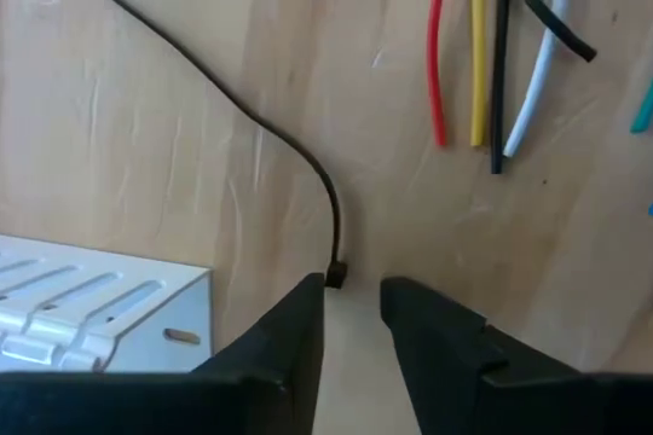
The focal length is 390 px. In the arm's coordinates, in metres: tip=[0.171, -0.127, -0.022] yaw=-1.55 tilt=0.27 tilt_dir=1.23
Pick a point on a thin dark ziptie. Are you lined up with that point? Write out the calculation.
Thin dark ziptie: pixel (576, 44)
Going straight down, the gripper lands at: (355, 289)
Offset right in the picture ≈ 0.044 m
Offset up in the picture ≈ 0.059 m
Picture right, in the arm's axes = (cos(yaw), sin(yaw)) = (cos(-1.55), sin(-1.55)) = (0.021, -1.000)
Picture up, in the arm's axes = (-sin(yaw), cos(yaw)) = (1.000, 0.021)
Move = offset right × picture right + offset up × picture up = 0.044 × (0.021, -1.000) + 0.059 × (1.000, 0.021) = (0.060, -0.043) m
Target = tip + move = (0.171, -0.127) + (0.060, -0.043) = (0.231, -0.170) m
Length of the move = √(0.060² + (-0.043)²) = 0.074 m
Lined up (within 0.02 m)? 0.074 ≥ 0.02, so no
